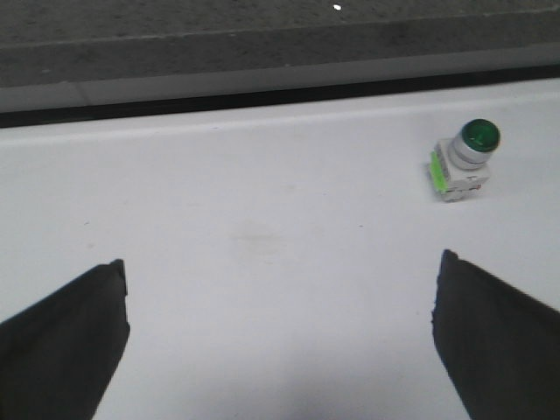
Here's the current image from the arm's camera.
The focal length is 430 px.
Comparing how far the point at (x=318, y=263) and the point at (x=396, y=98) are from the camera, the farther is the point at (x=396, y=98).
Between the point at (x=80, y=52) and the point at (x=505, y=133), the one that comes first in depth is the point at (x=80, y=52).
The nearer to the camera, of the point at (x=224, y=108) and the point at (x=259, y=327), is the point at (x=259, y=327).
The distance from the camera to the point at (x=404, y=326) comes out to 31.3 cm.
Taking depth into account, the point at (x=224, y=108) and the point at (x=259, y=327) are 19.4 cm apart.
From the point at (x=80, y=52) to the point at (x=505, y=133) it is 35.3 cm.
